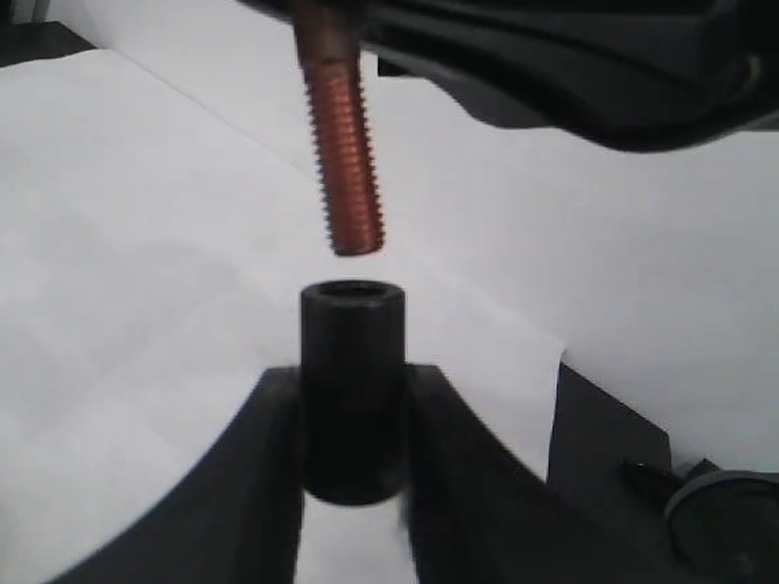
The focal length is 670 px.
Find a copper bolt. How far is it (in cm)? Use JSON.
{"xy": [329, 45], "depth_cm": 10.7}
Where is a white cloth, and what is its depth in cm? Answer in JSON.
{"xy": [113, 250], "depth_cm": 48.6}
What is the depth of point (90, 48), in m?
0.71
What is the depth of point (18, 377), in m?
0.38
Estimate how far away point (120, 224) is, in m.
0.51
